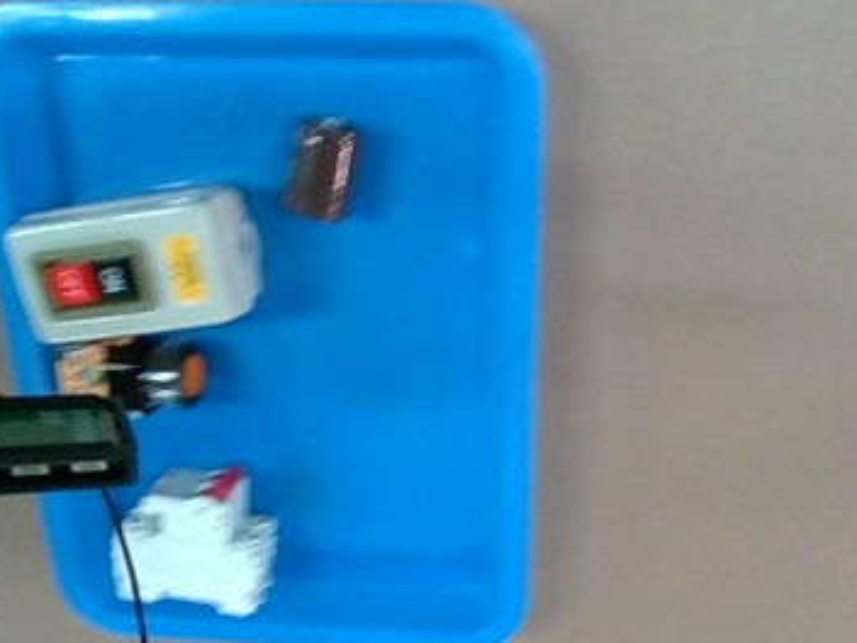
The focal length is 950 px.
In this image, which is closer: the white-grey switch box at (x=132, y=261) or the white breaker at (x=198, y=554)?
The white-grey switch box is closest.
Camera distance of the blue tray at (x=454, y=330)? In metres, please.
0.478 metres.
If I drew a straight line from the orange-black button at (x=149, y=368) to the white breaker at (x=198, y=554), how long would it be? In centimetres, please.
My estimate is 10.3 centimetres.
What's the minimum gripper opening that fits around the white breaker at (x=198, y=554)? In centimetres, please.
7.9 centimetres, roughly.
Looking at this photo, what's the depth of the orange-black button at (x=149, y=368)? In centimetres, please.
47.2 centimetres.
